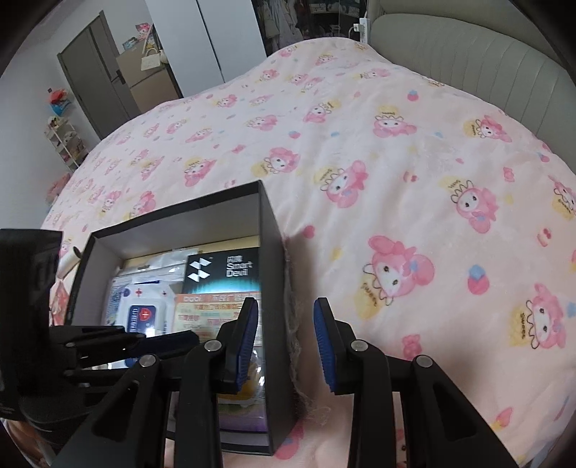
(1) I'd like to know which is nearer the camera: the point at (119, 157) or the point at (173, 338).
Solution: point at (173, 338)
(2) If you measured from the camera, would the point at (162, 249) or the point at (321, 291) be closer?
Solution: point at (321, 291)
(3) Find the distance between the point at (279, 418) and the camera. (in meters) Leave out the unit.
Solution: 0.122
(4) Does the point at (376, 145) lie beyond 0.8 meters of the camera?
Solution: No
(5) How far does the camera sit from the point at (415, 320), in meters? Leave out the unit.
Solution: 0.168
